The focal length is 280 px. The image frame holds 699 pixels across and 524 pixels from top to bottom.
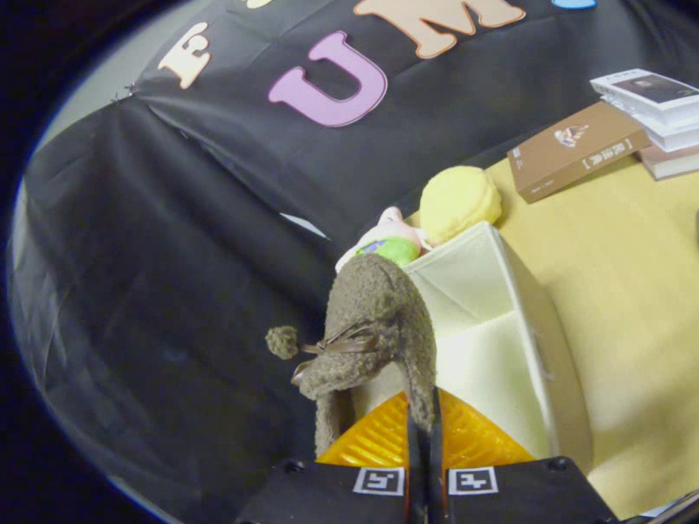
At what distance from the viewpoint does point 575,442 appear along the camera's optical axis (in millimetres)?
104

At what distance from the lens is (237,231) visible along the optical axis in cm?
81.3

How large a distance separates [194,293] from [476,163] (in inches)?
34.63

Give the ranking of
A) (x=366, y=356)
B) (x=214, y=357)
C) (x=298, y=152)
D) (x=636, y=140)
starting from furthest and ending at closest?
(x=298, y=152)
(x=214, y=357)
(x=636, y=140)
(x=366, y=356)

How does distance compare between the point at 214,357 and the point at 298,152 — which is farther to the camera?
the point at 298,152

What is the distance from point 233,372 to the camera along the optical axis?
0.589 metres

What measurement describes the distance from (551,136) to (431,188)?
0.912ft

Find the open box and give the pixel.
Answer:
[553, 366]

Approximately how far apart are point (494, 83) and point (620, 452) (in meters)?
0.901

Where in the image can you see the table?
(648, 350)

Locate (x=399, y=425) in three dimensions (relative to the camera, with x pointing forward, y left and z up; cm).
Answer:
(9.9, -1.6, -7.8)

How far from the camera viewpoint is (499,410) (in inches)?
9.53

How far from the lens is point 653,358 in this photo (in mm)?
140

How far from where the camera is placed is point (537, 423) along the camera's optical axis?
198 millimetres

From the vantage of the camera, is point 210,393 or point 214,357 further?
point 214,357

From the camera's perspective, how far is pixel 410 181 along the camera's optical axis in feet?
2.758

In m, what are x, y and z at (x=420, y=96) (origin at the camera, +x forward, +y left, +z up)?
(0.638, -0.152, 0.524)

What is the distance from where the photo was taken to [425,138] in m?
0.728

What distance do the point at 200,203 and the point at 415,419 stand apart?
2.956ft

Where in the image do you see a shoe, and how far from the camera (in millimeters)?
[365,327], 129 millimeters
